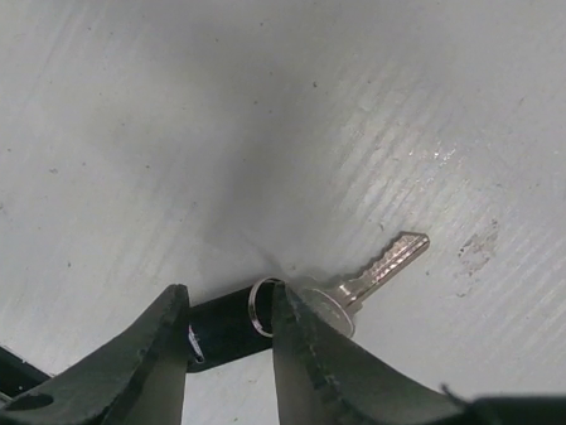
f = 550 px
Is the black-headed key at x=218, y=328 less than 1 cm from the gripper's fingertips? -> No
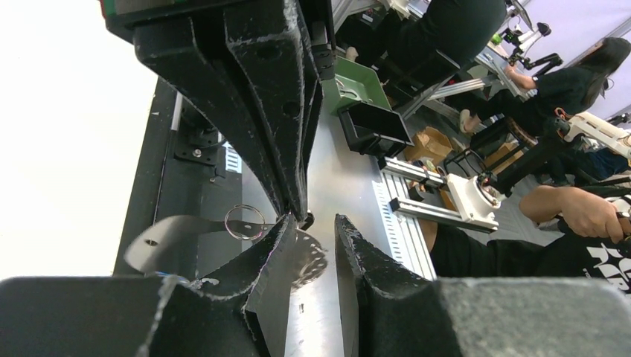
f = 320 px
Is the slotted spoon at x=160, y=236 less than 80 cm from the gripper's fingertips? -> Yes
